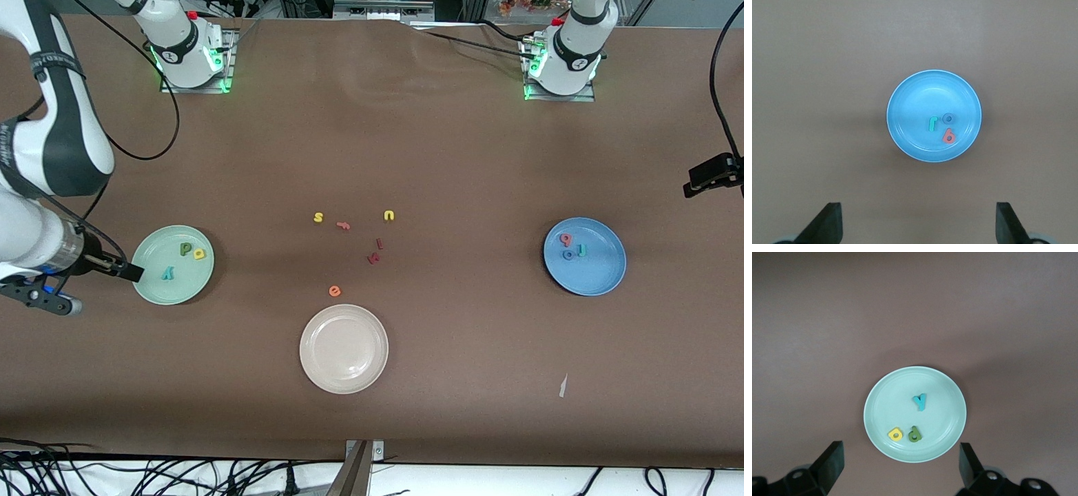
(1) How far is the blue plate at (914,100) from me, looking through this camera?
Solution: Approximately 22.0 inches
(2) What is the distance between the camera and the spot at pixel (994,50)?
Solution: Approximately 21.0 inches
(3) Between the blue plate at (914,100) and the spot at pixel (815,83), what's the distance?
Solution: Approximately 8.3 inches
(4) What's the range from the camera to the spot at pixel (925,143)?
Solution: Approximately 22.7 inches
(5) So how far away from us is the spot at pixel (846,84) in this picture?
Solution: Approximately 22.1 inches
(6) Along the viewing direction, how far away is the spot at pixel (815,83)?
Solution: Approximately 22.2 inches
